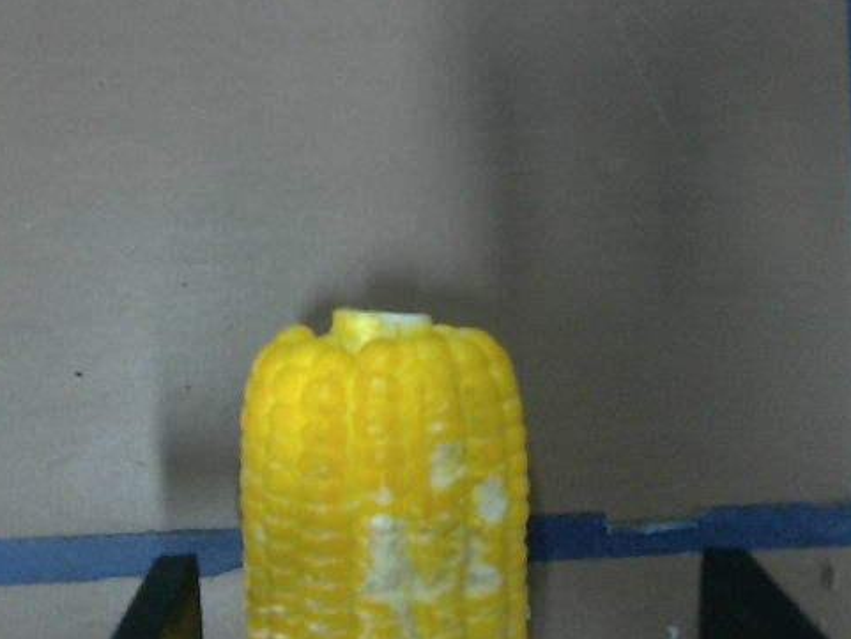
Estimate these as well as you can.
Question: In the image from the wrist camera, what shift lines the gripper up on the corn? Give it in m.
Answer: Aiming the tool tip at the corn without moving forward requires 0.011m to the left and 0.032m up.

